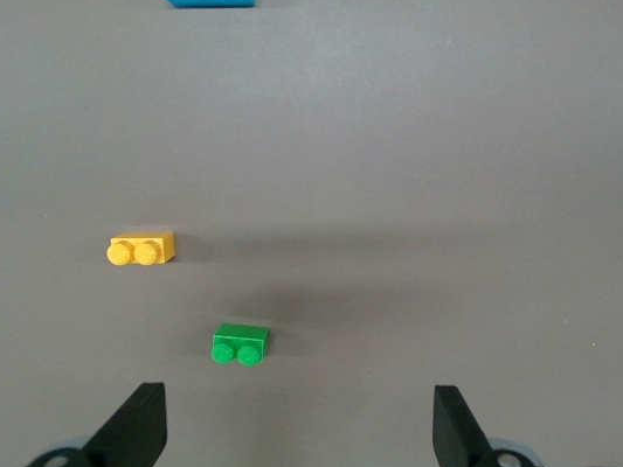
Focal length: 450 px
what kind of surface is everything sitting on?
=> a plain grey flat surface
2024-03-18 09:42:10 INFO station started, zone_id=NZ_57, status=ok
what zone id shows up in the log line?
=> the zone id is NZ_57.
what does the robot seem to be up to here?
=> it looks like the gripper is getting ready to pick up toy bricks.
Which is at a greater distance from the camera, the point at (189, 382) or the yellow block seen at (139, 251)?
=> The point at (189, 382)
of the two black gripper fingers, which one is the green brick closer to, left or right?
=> left
